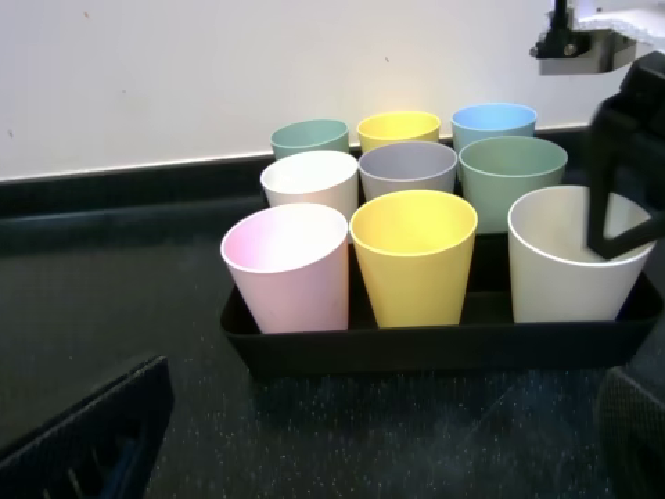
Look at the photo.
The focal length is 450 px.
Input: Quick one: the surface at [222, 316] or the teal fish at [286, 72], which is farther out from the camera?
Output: This photo doesn't show any teal fish.
Input: Has the surface at [391, 419] got more than 60 cm of space between it and the camera? (Y/N)
Output: N
Input: Locate a white cup and estimate the distance from the camera (centimetres).
Output: [571, 270], 22.5 cm
